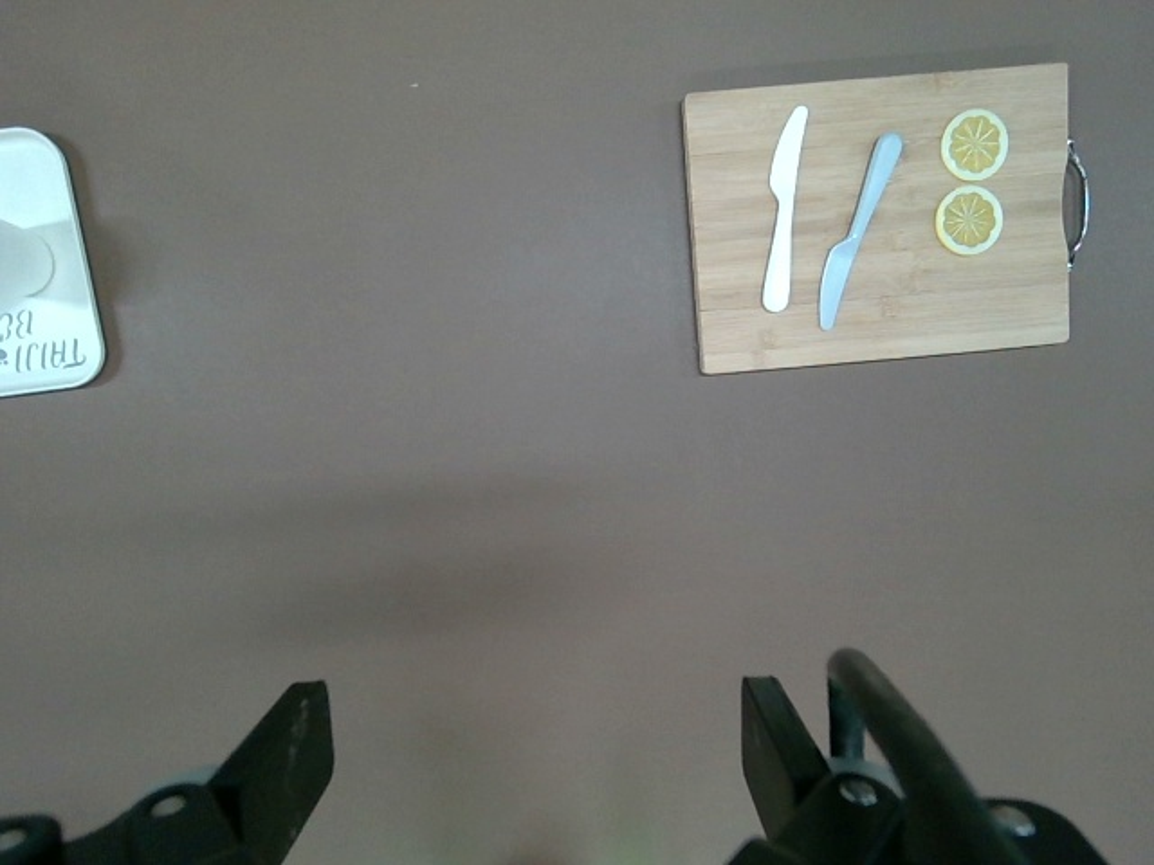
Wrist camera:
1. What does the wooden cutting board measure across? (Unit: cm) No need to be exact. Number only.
32
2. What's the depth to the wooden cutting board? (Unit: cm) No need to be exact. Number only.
61
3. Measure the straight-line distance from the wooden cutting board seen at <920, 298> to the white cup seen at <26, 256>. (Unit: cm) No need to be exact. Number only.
78
